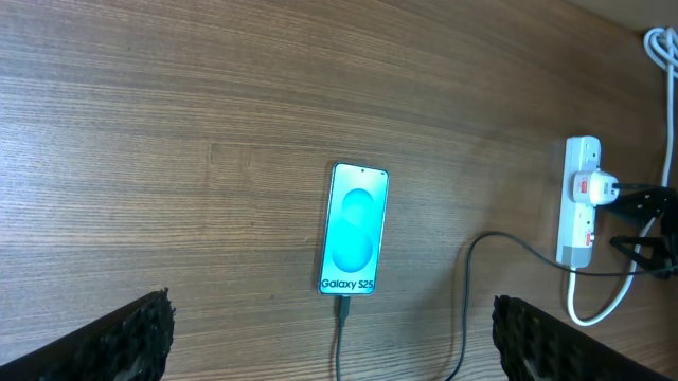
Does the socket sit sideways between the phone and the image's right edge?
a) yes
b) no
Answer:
a)
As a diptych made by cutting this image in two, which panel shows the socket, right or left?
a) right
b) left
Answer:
a)
